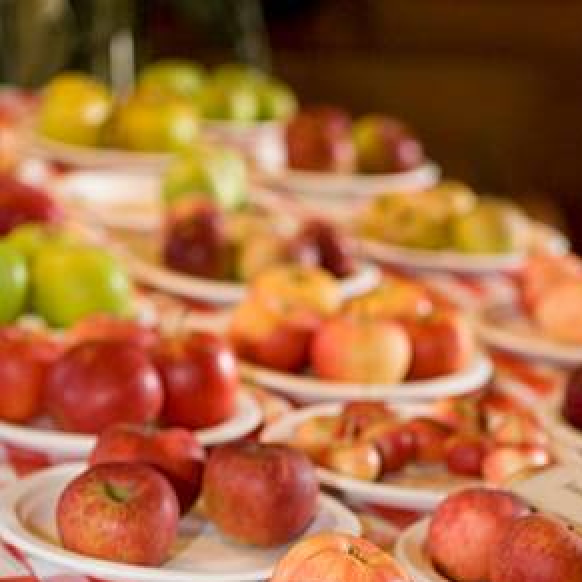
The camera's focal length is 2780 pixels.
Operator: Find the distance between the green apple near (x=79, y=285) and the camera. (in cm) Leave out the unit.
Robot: 205.5
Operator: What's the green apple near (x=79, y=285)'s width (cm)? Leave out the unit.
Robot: 7.3
